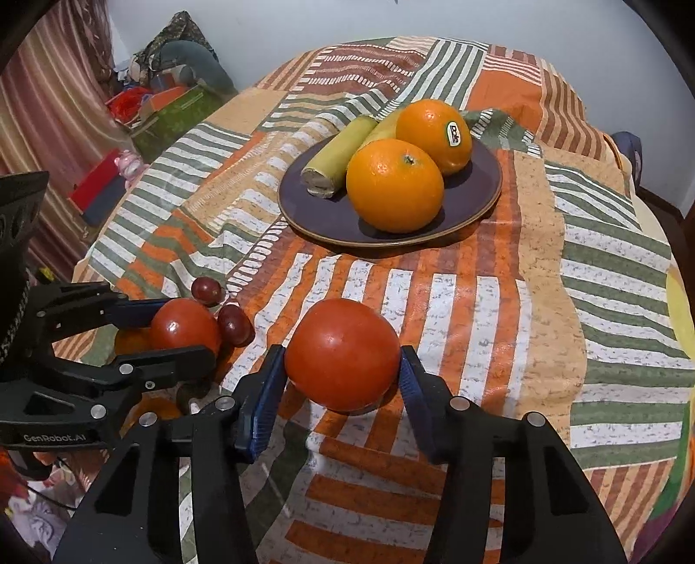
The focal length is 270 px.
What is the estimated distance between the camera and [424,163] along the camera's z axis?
14.4cm

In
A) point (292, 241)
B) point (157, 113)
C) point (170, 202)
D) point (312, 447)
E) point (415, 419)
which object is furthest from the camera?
point (157, 113)

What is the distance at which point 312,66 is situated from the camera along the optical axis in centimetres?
37.2

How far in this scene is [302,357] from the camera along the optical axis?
0.329 feet

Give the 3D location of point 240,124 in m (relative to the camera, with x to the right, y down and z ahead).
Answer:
(-0.162, -0.268, 0.359)

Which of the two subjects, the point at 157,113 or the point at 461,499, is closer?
the point at 461,499

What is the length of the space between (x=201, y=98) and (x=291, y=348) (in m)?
1.644

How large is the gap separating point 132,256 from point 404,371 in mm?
349

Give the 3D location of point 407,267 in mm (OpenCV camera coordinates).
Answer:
(41, -12, 157)

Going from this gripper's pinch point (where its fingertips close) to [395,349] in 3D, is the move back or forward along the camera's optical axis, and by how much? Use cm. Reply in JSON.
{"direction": "back", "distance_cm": 2.5}

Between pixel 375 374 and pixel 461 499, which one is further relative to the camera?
pixel 375 374

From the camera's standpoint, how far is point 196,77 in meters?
0.985

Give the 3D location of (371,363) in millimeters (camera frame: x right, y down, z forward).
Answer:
(12, 28, 95)

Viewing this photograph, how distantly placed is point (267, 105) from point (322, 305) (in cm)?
42.6

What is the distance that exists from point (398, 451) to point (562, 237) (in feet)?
0.547

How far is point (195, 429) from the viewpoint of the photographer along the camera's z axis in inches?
2.44

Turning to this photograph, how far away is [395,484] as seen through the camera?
8.7 centimetres

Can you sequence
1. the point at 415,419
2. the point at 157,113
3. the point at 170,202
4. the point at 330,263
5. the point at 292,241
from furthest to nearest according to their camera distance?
the point at 157,113, the point at 170,202, the point at 292,241, the point at 330,263, the point at 415,419

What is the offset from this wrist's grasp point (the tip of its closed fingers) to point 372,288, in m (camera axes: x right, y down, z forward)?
(0.017, -0.036, 0.016)

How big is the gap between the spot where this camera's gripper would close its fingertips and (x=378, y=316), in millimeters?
36

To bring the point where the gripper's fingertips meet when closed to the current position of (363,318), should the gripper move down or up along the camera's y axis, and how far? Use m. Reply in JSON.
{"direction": "up", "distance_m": 0.025}

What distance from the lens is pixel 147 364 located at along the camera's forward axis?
97 millimetres

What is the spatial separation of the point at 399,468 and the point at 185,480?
0.346 feet

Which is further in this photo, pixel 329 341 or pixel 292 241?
pixel 292 241

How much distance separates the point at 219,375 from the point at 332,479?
8.5cm

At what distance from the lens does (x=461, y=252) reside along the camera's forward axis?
0.507 feet

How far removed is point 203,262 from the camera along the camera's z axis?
0.217 m
